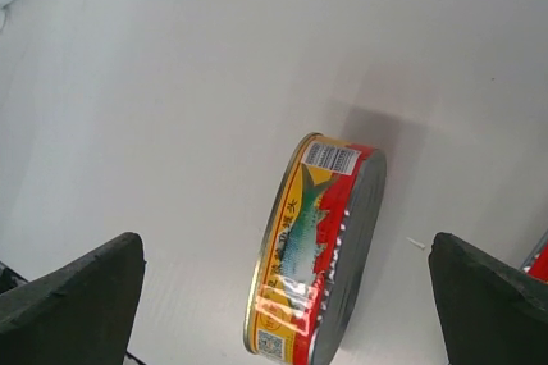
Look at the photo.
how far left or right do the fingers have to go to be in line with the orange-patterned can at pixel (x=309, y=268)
Lining my fingers up with the orange-patterned can at pixel (x=309, y=268) takes a sideways move of 1.2 centimetres to the right.
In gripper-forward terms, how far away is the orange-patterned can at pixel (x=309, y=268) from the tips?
Ignoring sideways offset, the orange-patterned can at pixel (x=309, y=268) is ahead of the fingertips along the approach axis by 5.8 centimetres.
